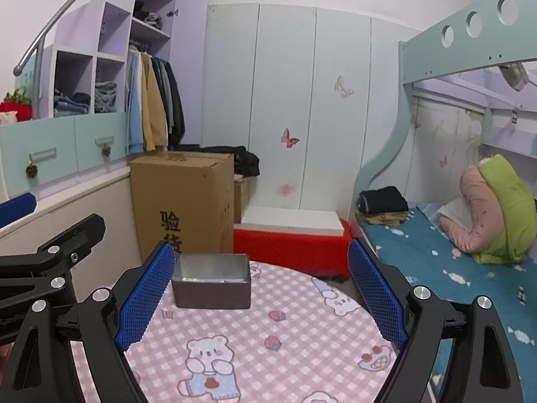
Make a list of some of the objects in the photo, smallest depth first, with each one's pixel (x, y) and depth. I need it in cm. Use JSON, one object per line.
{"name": "gray metal box", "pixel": [215, 281], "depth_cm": 49.6}
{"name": "large cardboard box", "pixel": [184, 200], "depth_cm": 106.0}
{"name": "hanging yellow jacket", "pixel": [154, 122], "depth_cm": 124.8}
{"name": "folded dark clothes", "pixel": [388, 199], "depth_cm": 143.5}
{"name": "red storage bench", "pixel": [313, 255], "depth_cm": 145.8}
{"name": "folded dark clothes", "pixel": [246, 163], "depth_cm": 149.7}
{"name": "large cardboard box", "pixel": [243, 187], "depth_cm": 152.6}
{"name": "white foam board", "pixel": [320, 223], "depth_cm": 154.5}

